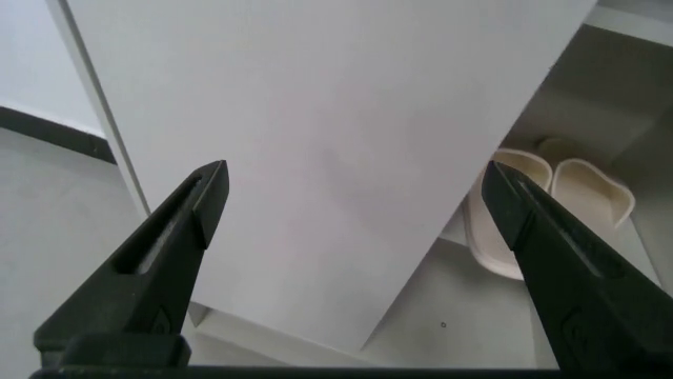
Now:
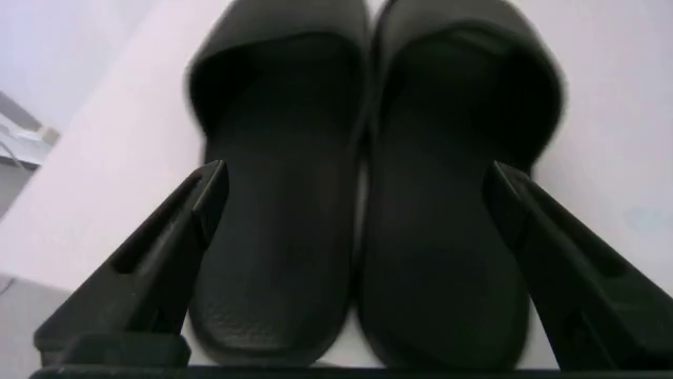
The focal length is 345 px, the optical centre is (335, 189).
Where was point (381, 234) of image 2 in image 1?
out of view
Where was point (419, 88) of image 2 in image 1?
out of view
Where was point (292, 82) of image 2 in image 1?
out of view
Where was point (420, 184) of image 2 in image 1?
out of view
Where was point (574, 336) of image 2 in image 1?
on the gripper
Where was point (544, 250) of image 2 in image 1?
on the gripper
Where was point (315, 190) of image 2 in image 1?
out of view
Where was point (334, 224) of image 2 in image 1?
out of view
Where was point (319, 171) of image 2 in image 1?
out of view
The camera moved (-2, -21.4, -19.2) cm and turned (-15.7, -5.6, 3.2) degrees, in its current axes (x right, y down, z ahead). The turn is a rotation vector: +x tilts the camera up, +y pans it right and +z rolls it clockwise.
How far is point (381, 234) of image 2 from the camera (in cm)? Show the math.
Same point in image 1: out of view, so can't triangulate
Depth by eye: about 20.5 cm
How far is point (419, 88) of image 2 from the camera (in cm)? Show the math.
Same point in image 1: out of view, so can't triangulate
Depth by eye: about 22.3 cm
